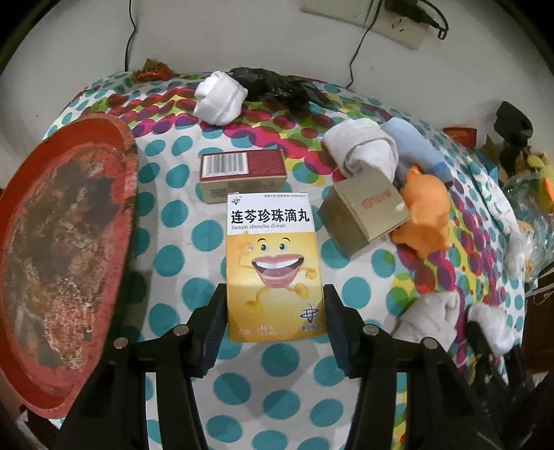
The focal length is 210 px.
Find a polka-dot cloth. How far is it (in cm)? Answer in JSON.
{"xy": [274, 396], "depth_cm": 11.1}
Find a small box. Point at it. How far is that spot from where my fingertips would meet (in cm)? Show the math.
Where the fingertips would meet: pixel (275, 290), depth ≈ 13.1 cm
Small box: pixel (252, 171), depth ≈ 14.1 cm
Ahead = object depth - fingertip depth = 14.1 - 13.1 = 1.0 cm
Right of the fingertips ≈ -1.6 cm
Down from the fingertips ≈ -7.9 cm
Straight-line distance = √(ahead² + right² + down²) = √(1.0² + (-1.6)² + (-7.9)²) = 8.1 cm
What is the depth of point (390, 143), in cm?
14.3
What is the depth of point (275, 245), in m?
0.115
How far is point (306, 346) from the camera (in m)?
0.127
